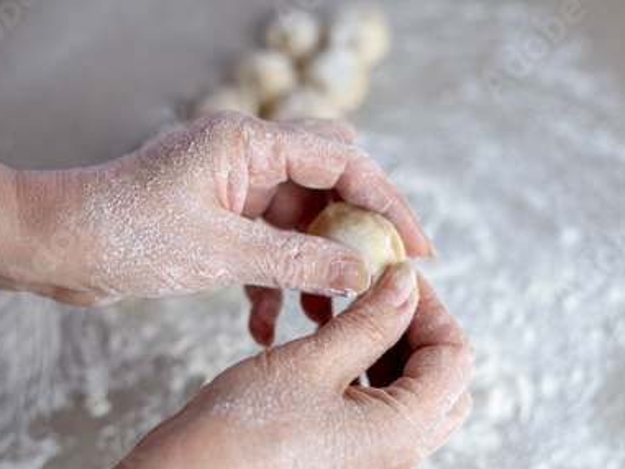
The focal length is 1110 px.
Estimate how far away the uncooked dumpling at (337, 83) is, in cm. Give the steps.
Edge pixels: (316, 55), (365, 96)
True size: about 3.6 cm
Size in pixels = sqrt((365 - 316)^2 + (96 - 55)^2) = 64 px
Depth = focal length * true size / size in pixels = 1110 * 3.6 / 64 = 62.4 cm
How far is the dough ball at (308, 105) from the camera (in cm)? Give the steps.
Edge pixels: (268, 114), (341, 113)
True size: about 4.0 cm
Size in pixels = sqrt((341 - 268)^2 + (114 - 113)^2) = 73 px
Depth = focal length * true size / size in pixels = 1110 * 4.0 / 73 = 60.8 cm
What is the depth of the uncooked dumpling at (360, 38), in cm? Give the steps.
Edge pixels: (327, 36), (391, 36)
True size: about 3.7 cm
Size in pixels = 391 - 327 = 64 px
Depth = focal length * true size / size in pixels = 1110 * 3.7 / 64 = 64.2 cm
